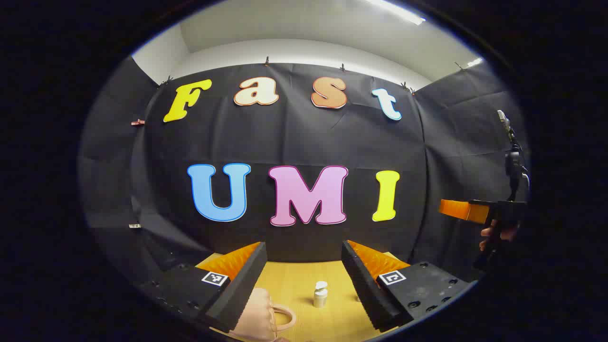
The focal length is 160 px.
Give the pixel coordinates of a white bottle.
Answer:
(320, 294)

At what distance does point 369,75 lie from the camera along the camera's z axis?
0.73 metres

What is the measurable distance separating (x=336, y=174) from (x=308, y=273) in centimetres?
59.9

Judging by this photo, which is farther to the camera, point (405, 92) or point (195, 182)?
point (405, 92)

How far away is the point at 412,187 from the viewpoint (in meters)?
0.73

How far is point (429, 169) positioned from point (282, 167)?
903 mm

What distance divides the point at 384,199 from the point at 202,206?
936 mm

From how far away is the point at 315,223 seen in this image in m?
0.69

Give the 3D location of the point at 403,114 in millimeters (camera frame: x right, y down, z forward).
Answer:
(634, -445, 746)

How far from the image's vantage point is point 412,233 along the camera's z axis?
28.88 inches

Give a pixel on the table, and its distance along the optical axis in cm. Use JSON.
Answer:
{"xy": [294, 280], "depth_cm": 57.8}

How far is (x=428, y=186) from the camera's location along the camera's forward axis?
0.74 m

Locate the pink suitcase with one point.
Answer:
(261, 316)

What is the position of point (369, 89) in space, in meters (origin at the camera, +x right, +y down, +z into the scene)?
(0.405, -0.599, 0.728)

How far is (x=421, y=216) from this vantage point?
73.7 cm

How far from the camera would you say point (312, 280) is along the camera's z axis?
1.881 feet

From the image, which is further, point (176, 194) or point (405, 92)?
point (405, 92)

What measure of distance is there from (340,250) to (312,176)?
0.48 m

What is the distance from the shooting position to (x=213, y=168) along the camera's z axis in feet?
2.10
